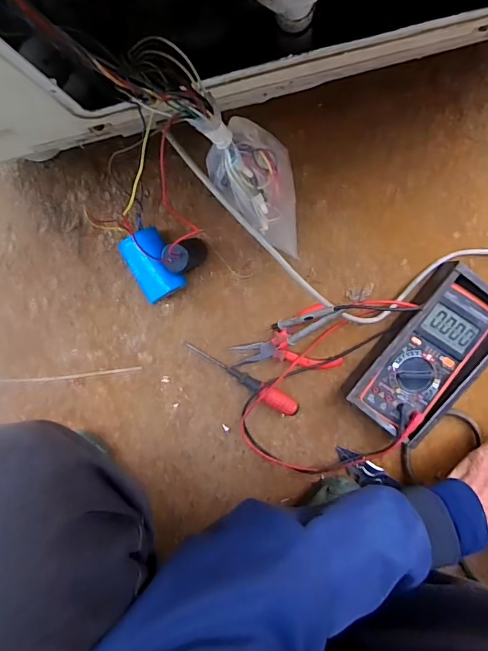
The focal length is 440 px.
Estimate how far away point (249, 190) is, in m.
0.395
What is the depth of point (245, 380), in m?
0.554
